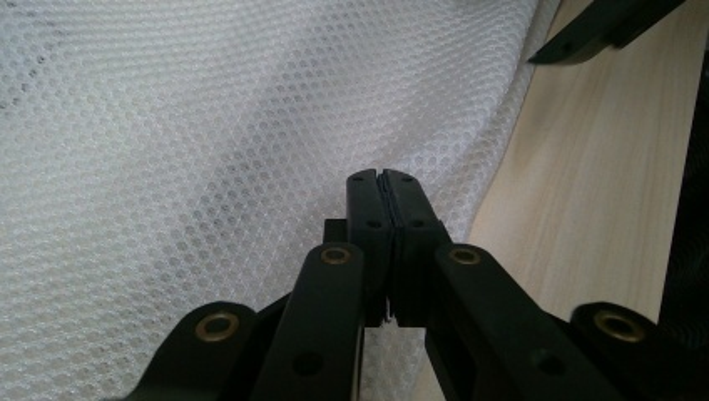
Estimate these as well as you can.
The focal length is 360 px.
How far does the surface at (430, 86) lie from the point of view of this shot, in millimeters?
Depth: 141 mm.
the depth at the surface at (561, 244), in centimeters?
Approximately 13.2 cm.
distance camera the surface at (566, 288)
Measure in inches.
Its depth is about 5.0 in.
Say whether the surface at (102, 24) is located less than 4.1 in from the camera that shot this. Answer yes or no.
No.
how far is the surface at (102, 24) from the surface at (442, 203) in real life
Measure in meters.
Estimated: 0.141 m.
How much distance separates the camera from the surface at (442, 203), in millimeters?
114 mm or so.
